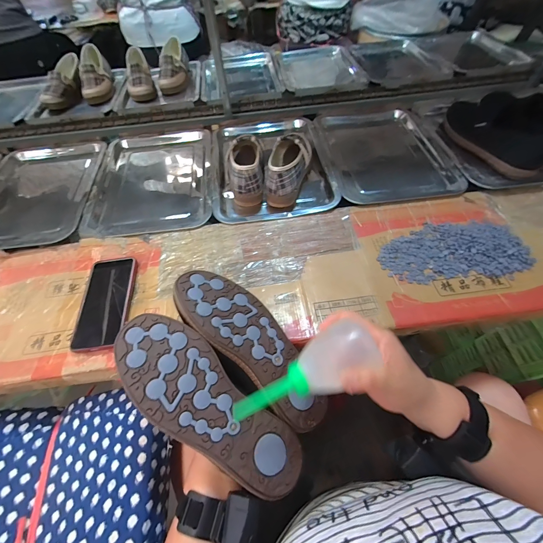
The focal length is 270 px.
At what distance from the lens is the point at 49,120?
854mm

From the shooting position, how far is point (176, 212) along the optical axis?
1.917ft

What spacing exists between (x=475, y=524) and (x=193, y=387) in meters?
0.281

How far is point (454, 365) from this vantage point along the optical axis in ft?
2.758

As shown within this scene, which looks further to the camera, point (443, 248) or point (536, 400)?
point (536, 400)

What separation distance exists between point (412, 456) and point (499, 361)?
557 mm

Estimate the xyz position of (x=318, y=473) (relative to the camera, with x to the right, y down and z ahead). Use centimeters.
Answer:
(14.6, 61.9, 82.3)

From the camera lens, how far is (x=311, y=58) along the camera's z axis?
3.677ft

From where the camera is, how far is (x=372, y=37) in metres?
1.374

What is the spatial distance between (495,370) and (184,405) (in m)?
0.776

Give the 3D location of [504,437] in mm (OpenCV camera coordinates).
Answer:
(237, 169, 273)

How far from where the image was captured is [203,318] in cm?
34.5

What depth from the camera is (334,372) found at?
0.865ft

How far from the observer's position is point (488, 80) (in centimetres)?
91.7

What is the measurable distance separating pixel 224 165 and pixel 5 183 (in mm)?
583

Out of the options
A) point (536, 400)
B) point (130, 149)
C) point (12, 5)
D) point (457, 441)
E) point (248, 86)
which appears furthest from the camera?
point (12, 5)

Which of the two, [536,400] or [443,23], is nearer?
[536,400]

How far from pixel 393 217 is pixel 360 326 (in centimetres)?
32.5

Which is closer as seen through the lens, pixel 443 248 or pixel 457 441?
pixel 457 441

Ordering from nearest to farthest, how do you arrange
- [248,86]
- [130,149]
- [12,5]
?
1. [130,149]
2. [248,86]
3. [12,5]

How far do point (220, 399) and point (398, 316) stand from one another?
29.1cm

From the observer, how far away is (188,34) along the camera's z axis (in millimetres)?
1372

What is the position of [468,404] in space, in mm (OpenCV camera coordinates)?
(209, 141, 284)
